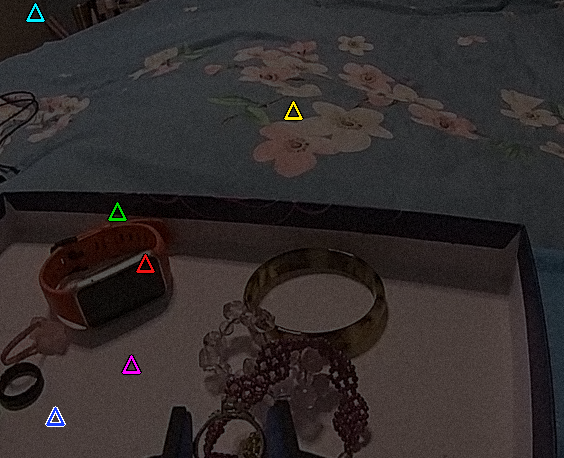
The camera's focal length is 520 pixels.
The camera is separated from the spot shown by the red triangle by 9 inches.
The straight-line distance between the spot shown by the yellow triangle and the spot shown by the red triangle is 14 inches.
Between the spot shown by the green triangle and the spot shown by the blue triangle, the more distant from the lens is the spot shown by the green triangle.
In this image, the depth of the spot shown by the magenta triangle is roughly 8 inches.
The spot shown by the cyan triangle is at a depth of 99 inches.
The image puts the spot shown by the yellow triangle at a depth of 21 inches.
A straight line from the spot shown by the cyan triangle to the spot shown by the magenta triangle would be 117 inches long.
